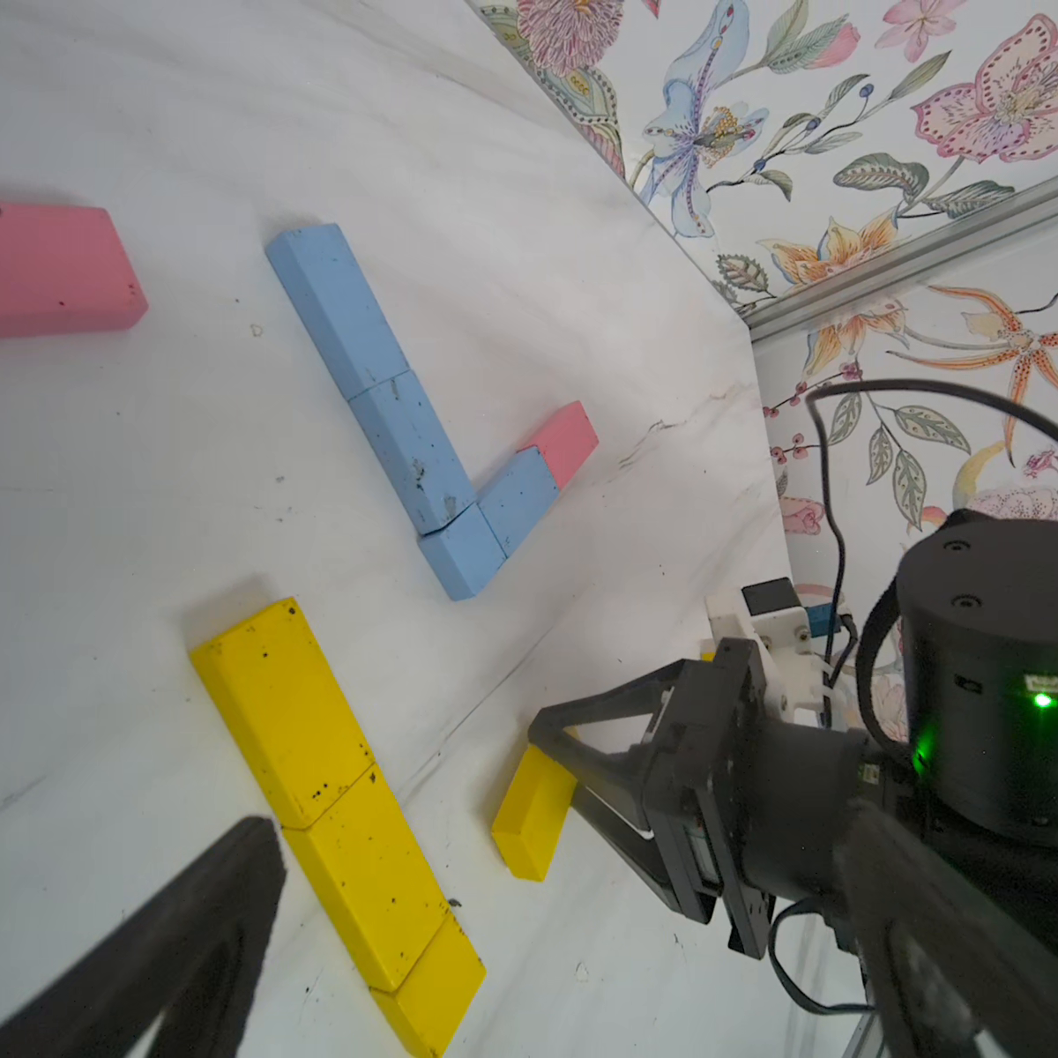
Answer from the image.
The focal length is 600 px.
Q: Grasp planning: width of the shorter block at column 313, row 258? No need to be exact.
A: 30mm
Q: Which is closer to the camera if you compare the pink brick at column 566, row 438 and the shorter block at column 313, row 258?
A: the shorter block
